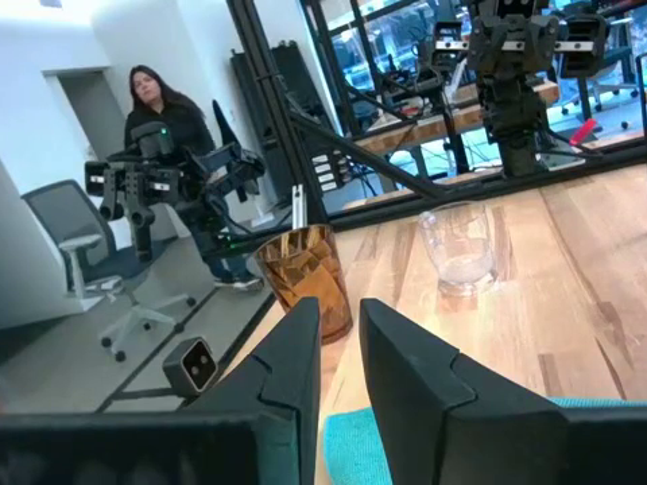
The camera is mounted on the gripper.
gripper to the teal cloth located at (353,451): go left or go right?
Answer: right
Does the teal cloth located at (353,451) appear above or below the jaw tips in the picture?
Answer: below
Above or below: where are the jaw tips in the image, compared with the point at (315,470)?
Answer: above
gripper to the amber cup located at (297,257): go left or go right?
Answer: left
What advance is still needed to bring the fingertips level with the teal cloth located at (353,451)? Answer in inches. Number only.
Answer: 5.6
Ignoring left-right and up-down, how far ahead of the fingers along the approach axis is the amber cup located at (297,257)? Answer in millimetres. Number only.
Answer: 326
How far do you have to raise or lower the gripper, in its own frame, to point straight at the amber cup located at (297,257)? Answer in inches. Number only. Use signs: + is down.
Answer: 4.7
